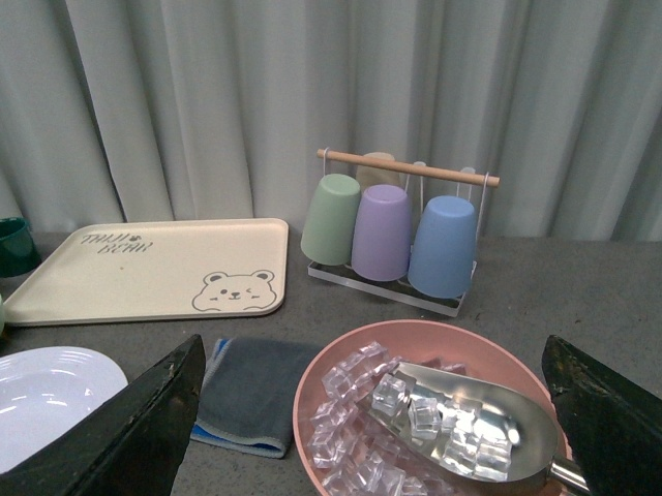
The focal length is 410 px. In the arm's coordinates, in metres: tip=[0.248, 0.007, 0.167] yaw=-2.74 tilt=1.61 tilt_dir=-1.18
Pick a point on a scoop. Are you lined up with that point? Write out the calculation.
Scoop: pixel (465, 425)
Where the gripper would land, going straight down: below the image
Gap right in the image ~ 0.088 m
Gap up in the image ~ 0.136 m
Image right, in the arm's axes = (cos(yaw), sin(yaw)) = (cos(-2.74), sin(-2.74)) = (-0.920, -0.391)
Image up, in the arm's axes = (-sin(yaw), cos(yaw)) = (0.391, -0.920)
Move = gap right * image right + gap up * image up = 0.088 * (-0.920, -0.391) + 0.136 * (0.391, -0.920) = (-0.028, -0.160) m
New position = tip + move = (0.248, 0.007) + (-0.028, -0.160) = (0.220, -0.153) m
Length of the move = sqrt((-0.028)**2 + (-0.160)**2) = 0.162 m
Lined up (within 0.02 m)? 0.162 >= 0.02, so no
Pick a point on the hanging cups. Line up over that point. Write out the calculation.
Hanging cups: pixel (382, 233)
Where the gripper would land, going straight down: below the image
Gap right in the image ~ 0.049 m
Gap up in the image ~ 0.375 m
Image right, in the arm's axes = (cos(yaw), sin(yaw)) = (cos(-2.74), sin(-2.74)) = (-0.920, -0.391)
Image up, in the arm's axes = (-sin(yaw), cos(yaw)) = (0.391, -0.920)
Move = gap right * image right + gap up * image up = 0.049 * (-0.920, -0.391) + 0.375 * (0.391, -0.920) = (0.102, -0.364) m
New position = tip + move = (0.248, 0.007) + (0.102, -0.364) = (0.350, -0.357) m
Length of the move = sqrt(0.102**2 + (-0.364)**2) = 0.378 m
Lined up to begin with (within 0.02 m)? 0.378 >= 0.02, so no
